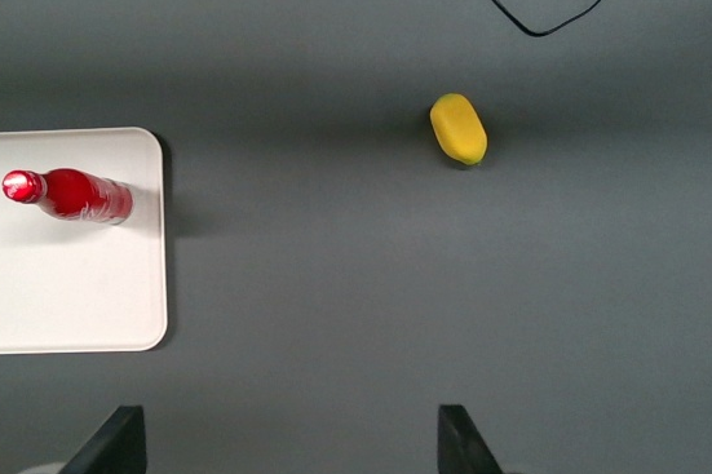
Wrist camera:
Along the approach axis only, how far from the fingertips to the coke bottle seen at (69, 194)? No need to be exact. Around 32 centimeters to go.
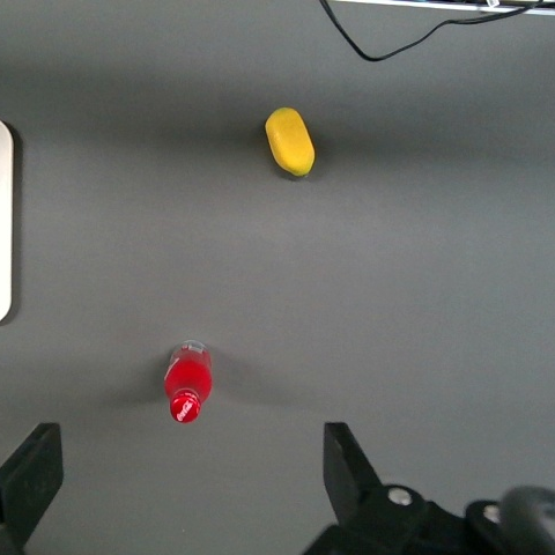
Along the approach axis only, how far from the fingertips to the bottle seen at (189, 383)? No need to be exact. Around 28 centimeters to go.
